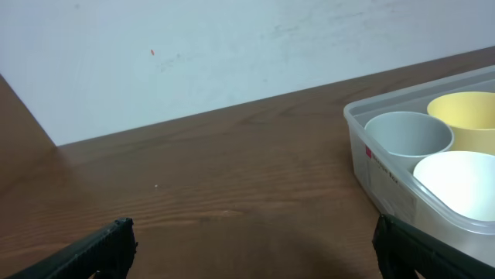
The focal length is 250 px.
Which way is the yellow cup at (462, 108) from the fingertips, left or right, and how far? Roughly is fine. 0.23 m to the right
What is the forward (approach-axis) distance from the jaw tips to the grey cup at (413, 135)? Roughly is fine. 0.17 m
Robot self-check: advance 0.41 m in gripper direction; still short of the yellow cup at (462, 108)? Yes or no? No
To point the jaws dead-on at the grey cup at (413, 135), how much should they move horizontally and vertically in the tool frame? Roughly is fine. 0.17 m to the right / 0.04 m down
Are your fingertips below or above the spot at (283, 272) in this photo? Above
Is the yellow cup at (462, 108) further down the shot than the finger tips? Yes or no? No
